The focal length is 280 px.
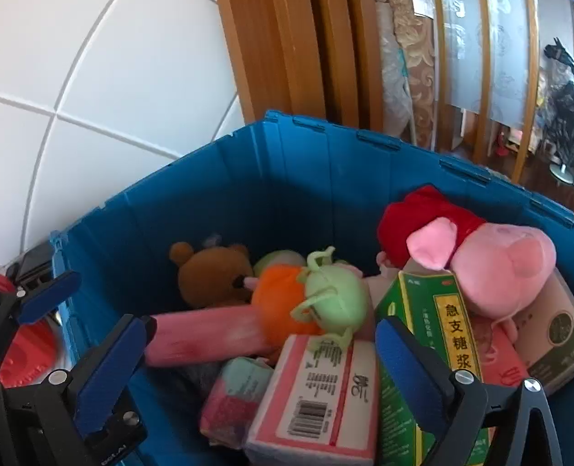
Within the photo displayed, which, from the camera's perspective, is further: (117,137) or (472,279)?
(117,137)

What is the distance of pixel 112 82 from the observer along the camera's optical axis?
0.467 metres

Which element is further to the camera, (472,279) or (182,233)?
(182,233)

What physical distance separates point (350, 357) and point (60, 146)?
26.43 inches

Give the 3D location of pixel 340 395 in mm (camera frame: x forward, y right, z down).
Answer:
(167, 39, 110)

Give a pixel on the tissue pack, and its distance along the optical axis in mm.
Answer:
(312,407), 160 mm

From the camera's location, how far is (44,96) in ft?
1.229

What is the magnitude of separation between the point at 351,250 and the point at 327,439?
33.7 centimetres

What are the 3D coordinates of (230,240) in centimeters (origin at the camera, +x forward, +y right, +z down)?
(48.7, -9.9, 1.3)

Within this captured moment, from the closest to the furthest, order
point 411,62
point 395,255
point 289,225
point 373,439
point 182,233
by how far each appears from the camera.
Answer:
point 373,439 → point 395,255 → point 182,233 → point 289,225 → point 411,62

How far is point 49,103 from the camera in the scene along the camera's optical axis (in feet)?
1.277

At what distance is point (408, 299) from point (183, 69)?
65.9 centimetres

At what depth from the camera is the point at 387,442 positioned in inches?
5.22

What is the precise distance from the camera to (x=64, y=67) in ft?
1.231

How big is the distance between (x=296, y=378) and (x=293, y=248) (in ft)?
1.255

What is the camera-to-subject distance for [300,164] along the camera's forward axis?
1.444 ft

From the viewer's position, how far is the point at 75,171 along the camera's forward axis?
50.3cm

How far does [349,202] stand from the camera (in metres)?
0.406
